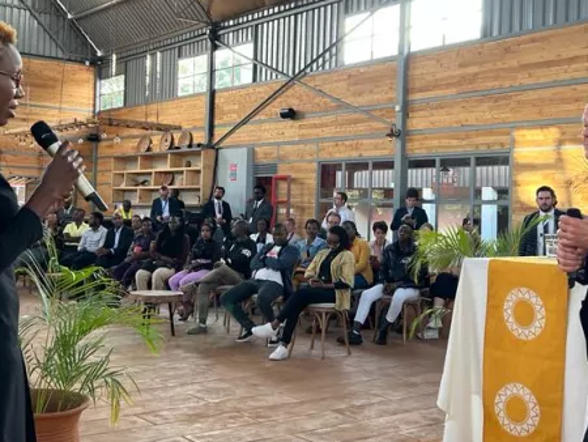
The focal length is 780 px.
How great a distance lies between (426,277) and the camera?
306 inches

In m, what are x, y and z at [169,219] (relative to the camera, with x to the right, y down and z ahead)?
(-1.75, -0.03, 11.03)

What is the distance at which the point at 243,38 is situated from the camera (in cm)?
1383

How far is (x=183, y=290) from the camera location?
839cm

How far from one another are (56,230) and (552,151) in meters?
7.78

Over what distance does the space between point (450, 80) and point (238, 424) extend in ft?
23.0

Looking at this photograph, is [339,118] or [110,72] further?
[110,72]

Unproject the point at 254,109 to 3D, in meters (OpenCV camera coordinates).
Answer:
(-0.69, -1.93, 13.43)

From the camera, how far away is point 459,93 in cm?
1016

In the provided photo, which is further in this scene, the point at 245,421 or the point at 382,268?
the point at 382,268

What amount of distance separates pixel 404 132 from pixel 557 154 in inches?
97.9

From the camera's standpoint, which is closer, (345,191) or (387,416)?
(387,416)

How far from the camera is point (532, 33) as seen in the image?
9.34 meters

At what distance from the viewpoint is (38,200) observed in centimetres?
153

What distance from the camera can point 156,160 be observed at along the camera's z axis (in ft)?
51.6

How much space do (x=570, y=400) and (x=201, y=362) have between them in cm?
397

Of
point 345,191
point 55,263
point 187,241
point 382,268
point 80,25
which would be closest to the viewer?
point 55,263

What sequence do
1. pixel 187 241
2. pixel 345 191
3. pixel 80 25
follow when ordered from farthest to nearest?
pixel 80 25 > pixel 345 191 > pixel 187 241

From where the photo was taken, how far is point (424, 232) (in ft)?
20.6

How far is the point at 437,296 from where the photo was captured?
7.64 m

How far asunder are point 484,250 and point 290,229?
299 centimetres

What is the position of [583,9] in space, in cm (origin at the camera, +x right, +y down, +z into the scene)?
(332, -242, 890)

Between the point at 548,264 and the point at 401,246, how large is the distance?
5.04 m
